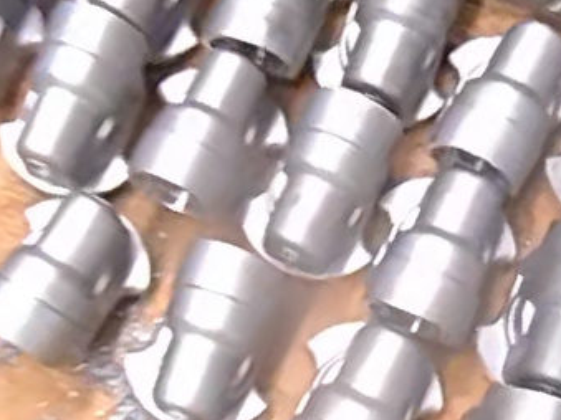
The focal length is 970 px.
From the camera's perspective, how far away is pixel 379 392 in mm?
649

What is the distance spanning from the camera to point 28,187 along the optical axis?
2.409ft

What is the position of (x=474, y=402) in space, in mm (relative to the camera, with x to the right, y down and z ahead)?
(141, 141, 710)

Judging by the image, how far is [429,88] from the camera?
29.14 inches

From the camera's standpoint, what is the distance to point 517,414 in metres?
0.625

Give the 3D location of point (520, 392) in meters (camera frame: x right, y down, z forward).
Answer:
(0.156, 0.120, 0.636)

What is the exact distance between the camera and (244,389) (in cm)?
68.0

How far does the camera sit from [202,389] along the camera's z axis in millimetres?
668

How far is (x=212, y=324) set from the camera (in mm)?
652

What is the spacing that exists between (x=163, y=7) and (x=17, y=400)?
1.032ft

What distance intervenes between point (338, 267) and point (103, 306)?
174mm

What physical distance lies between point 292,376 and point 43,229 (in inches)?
8.33

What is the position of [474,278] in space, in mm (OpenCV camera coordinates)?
(132, 47, 672)

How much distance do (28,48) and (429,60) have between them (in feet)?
1.008

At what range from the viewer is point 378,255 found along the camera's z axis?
718 millimetres

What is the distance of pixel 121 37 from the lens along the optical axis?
2.380 feet

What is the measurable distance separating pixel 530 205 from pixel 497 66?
0.110 metres

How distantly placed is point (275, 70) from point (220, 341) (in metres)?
0.210
